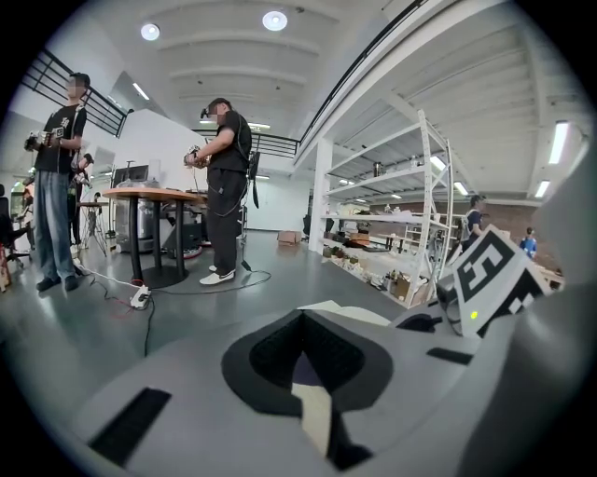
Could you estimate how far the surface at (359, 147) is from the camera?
3.0 m.
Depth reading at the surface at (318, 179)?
2.7 m.
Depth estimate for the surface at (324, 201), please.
2.6 m.
